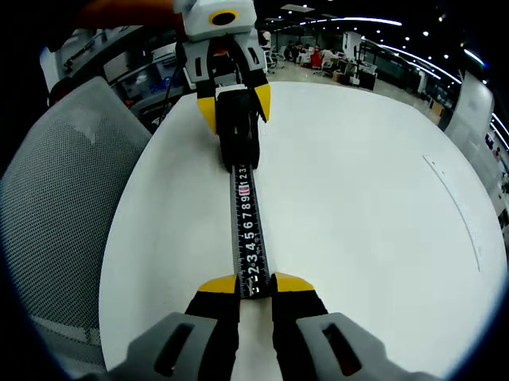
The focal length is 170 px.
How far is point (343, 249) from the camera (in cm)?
13.5
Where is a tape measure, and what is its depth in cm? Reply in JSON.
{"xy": [253, 274], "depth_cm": 11.2}
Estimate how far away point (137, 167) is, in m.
0.23
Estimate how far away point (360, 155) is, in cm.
22.0
